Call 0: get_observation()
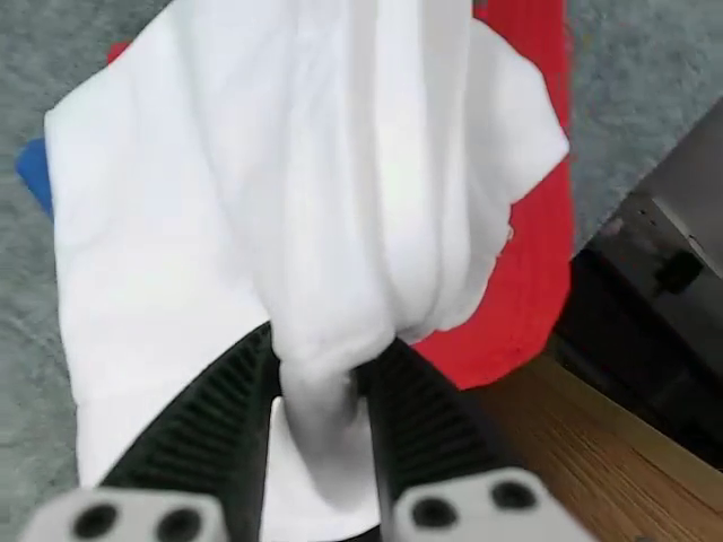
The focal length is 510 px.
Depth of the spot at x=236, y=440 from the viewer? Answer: 0.090 meters.
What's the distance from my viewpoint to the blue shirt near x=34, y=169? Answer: 0.198 meters.
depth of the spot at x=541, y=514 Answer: 0.074 meters.
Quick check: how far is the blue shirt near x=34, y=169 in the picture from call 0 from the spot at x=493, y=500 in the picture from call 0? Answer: 0.201 meters.
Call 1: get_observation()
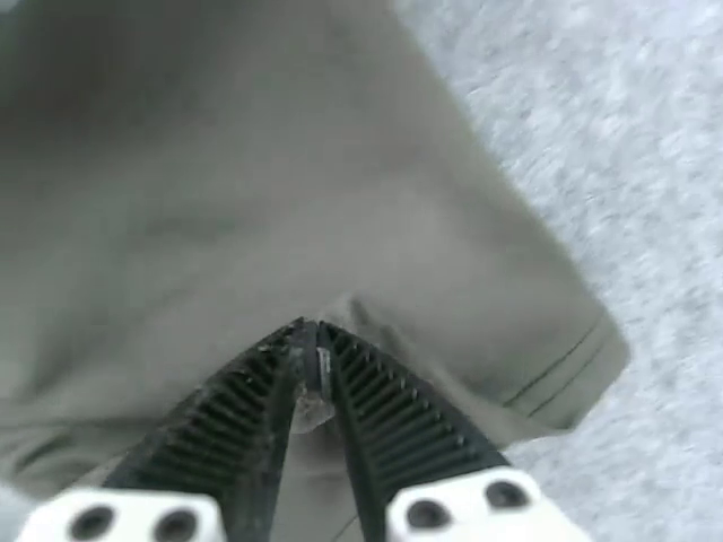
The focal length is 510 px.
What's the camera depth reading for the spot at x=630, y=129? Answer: 0.165 meters.
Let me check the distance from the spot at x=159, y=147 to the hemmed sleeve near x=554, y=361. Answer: 0.143 meters.
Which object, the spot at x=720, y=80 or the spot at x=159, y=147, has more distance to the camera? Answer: The spot at x=720, y=80.
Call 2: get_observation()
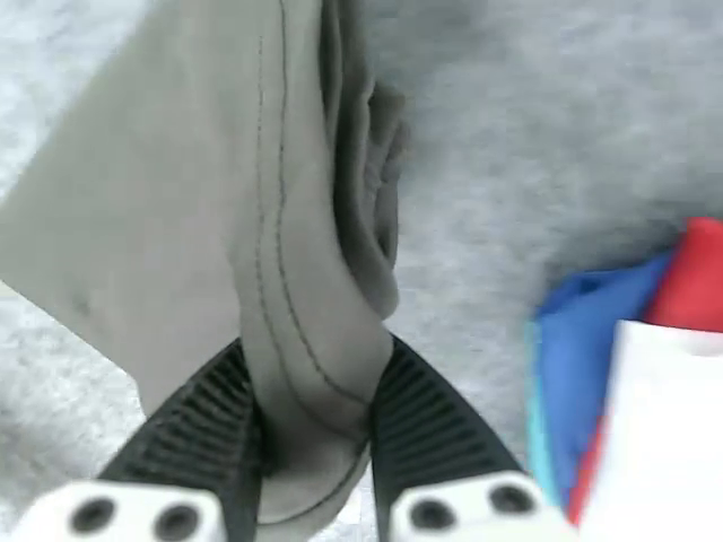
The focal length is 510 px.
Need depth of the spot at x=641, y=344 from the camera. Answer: 0.177 meters.
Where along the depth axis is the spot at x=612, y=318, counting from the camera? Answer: 0.188 meters.
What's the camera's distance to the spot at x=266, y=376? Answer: 0.105 meters.
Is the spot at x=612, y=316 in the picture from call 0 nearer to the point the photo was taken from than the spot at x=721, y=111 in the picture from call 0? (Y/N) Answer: N.
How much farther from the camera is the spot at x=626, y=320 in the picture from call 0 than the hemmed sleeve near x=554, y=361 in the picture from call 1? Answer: 0.899 meters.
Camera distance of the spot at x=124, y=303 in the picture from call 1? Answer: 0.146 meters.
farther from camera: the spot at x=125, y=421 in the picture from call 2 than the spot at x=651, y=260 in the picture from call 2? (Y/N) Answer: Y.
